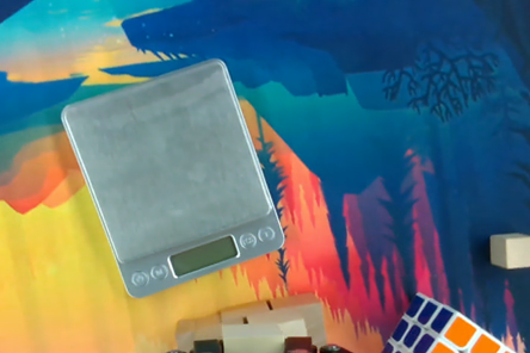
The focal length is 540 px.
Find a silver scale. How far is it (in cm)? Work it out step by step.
Position in the image: (162, 144)
Edge pixels: (141, 84), (206, 273)
Apparent size = sqrt((206 - 141)^2 + (273 - 84)^2) = 200 px
Physical size: about 12.5 cm
Depth = focal length * physical size / apparent size = 540 * 12.5 / 200 = 33.8 cm
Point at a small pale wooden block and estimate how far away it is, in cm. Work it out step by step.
Position in the image: (512, 246)
Edge pixels: (513, 234), (513, 268)
Apparent size = 268 - 234 = 34 px
Physical size: about 2.3 cm
Depth = focal length * physical size / apparent size = 540 * 2.3 / 34 = 36.5 cm
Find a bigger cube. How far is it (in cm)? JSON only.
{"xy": [438, 345], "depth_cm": 31.5}
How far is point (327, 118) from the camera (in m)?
0.355
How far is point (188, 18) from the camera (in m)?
0.343
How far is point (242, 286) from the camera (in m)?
0.359
